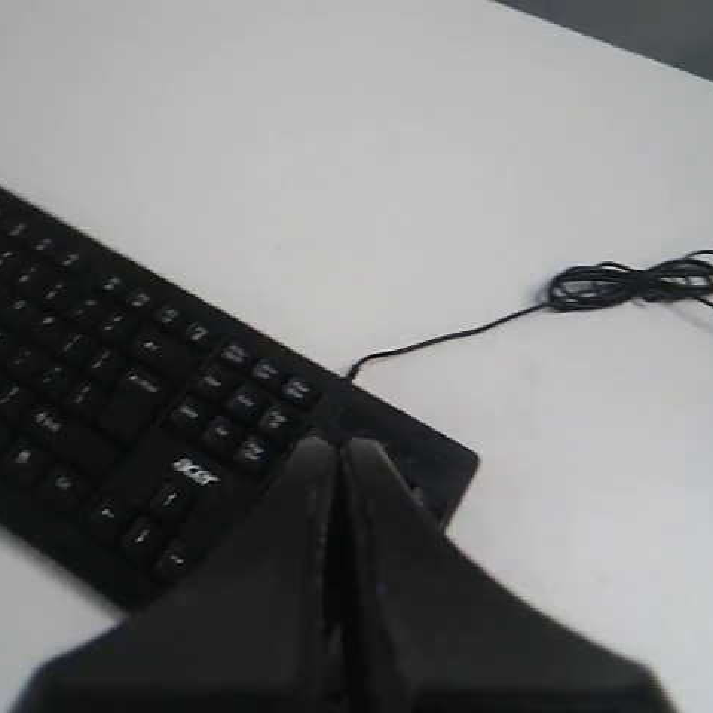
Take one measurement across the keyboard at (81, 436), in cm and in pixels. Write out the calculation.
True size: about 15.0 cm
Edge pixels: (23, 539), (168, 282)
Apparent size = sqrt((168 - 23)^2 + (539 - 282)^2) = 295 px
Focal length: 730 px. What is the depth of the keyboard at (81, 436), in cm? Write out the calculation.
Distance = focal length * true size / apparent size = 730 * 15.0 / 295 = 37.1 cm
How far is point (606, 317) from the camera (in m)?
0.444
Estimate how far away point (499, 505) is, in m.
0.372
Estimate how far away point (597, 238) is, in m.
0.481
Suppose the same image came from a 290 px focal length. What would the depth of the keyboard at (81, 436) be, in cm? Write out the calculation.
Distance = focal length * true size / apparent size = 290 * 15.0 / 295 = 14.7 cm
